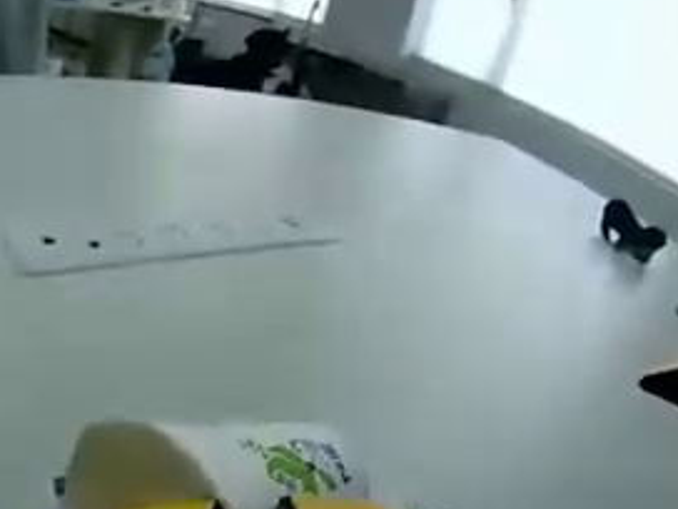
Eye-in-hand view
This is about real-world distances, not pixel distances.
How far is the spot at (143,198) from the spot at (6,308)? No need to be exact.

Estimated: 21 cm.

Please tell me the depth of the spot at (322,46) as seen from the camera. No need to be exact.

Maybe 308 cm.

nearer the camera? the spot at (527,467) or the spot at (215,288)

Going with the spot at (527,467).

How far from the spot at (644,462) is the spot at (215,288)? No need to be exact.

roughly 35 cm

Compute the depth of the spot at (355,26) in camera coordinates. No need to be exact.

Depth: 291 cm.

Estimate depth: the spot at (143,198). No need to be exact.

Estimated at 44 cm.

